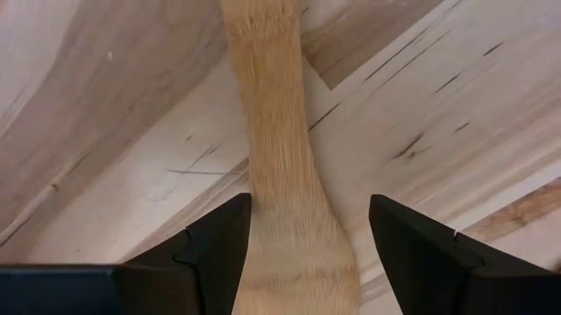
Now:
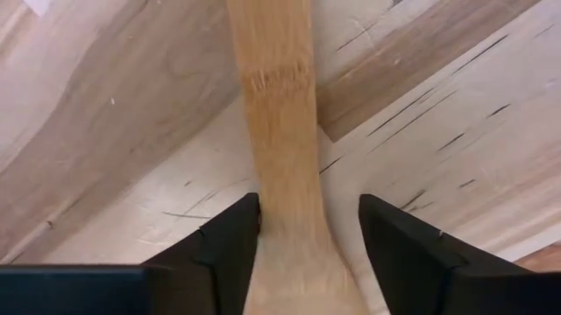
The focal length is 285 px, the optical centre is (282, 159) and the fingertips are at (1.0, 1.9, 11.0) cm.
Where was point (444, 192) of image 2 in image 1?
[441, 136]
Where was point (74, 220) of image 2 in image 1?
[78, 182]
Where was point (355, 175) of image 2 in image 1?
[352, 123]
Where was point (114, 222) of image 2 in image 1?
[118, 183]
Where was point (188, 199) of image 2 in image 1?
[190, 155]
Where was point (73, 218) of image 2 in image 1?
[76, 180]
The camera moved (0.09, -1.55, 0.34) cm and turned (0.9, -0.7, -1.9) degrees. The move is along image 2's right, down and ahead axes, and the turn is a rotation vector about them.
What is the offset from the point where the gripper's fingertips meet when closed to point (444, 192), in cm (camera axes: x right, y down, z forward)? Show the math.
Same point in image 1: (441, 136)
Lens distortion: small
Without the rotation = (441, 136) rotated by (-0.9, 0.7, 1.9) degrees = (446, 146)
Parallax in y = 146 - 192 = -46 px
Pixels from centre = 146 - 159 = -13 px
Depth = (focal length · move down - pixels from centre · move ahead) / parallax = (285 · (-1.55) - (-13) · 0.34) / (-46) = (-441.75 - (-4.42)) / (-46) = -437.33 / (-46) = 9.5 cm
Right of the camera = (x - centre x) · depth / focal length = (444 - 282) · 9.5 / 285 = 5.4 cm
Down from the camera = (y - centre y) · depth / focal length = (192 - 159) · 9.5 / 285 = 1.1 cm
From the fingertips = (right, down, depth) - fingertips = (5.4, 1.1, 9.5) - (1.0, 1.9, 11.0) = (4.4, -0.8, -1.5) cm
Between the fingers? maybe
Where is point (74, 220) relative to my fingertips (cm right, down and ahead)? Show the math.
Same point in image 1: (78, 182)
Lens distortion: small
Without the rotation = (78, 182) rotated by (-0.9, 0.7, 1.9) degrees = (82, 180)
Parallax in y = 180 - 220 = -40 px
Pixels from centre = 180 - 159 = 21 px
Depth = (focal length · move down - pixels from centre · move ahead) / parallax = (285 · (-1.55) - 21 · 0.34) / (-40) = (-441.75 - 7.14) / (-40) = -448.89 / (-40) = 11.2 cm
Right of the camera = (x - centre x) · depth / focal length = (74 - 282) · 11.2 / 285 = -8.2 cm
Down from the camera = (y - centre y) · depth / focal length = (220 - 159) · 11.2 / 285 = 2.4 cm
From the fingertips = (right, down, depth) - fingertips = (-8.2, 2.4, 11.2) - (1.0, 1.9, 11.0) = (-9.2, 0.5, 0.2) cm
Between the fingers? no
